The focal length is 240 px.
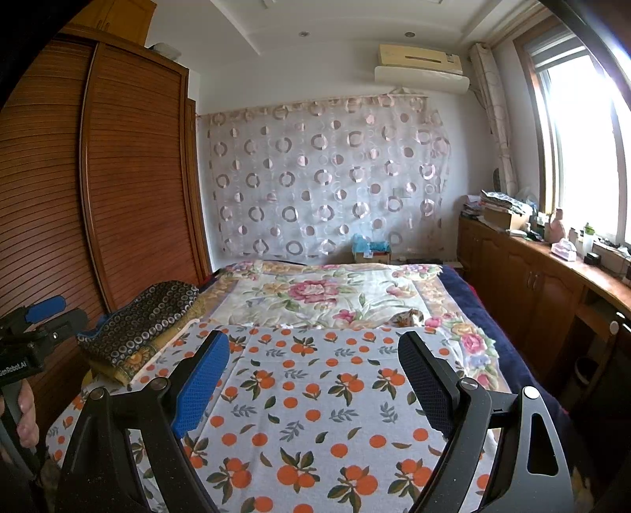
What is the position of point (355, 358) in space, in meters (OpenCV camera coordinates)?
(0.065, 0.135, 0.359)

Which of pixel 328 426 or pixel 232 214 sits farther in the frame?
pixel 232 214

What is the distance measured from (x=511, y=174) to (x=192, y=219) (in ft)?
7.789

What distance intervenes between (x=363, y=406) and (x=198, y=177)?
8.232ft

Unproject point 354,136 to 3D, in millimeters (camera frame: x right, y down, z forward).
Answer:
(348, -1147, 1841)

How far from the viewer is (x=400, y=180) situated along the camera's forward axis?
1895 millimetres

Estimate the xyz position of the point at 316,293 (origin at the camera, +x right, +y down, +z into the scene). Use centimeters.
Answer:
(1.5, 10.6, 118.3)

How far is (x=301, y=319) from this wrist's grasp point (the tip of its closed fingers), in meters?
0.845

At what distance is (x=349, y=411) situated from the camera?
26.3 cm

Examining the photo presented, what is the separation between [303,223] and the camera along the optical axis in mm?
2161

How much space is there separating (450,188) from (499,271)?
90.6 centimetres

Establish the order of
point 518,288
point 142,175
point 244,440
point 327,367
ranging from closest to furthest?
point 244,440 < point 327,367 < point 142,175 < point 518,288

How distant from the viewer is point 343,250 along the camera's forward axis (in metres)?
2.191

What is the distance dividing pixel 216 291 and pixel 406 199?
1.665 m

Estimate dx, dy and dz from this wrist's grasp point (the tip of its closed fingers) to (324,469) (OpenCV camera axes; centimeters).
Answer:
(1.0, 16.4, 5.7)

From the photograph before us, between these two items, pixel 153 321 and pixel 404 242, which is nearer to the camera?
pixel 153 321

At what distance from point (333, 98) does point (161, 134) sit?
1477 millimetres

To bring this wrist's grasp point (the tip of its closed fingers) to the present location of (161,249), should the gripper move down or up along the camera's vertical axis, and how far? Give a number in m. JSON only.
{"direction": "up", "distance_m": 0.149}

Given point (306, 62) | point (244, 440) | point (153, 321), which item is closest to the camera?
point (244, 440)

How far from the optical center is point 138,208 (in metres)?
0.907

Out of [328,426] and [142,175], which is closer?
[328,426]

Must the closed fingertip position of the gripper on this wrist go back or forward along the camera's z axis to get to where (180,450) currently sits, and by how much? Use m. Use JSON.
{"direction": "back", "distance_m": 0.084}

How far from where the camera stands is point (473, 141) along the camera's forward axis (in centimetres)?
164.5

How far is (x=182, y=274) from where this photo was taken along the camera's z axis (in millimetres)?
1263

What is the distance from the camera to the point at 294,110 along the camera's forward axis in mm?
1829

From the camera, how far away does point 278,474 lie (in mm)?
181

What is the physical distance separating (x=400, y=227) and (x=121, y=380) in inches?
83.94
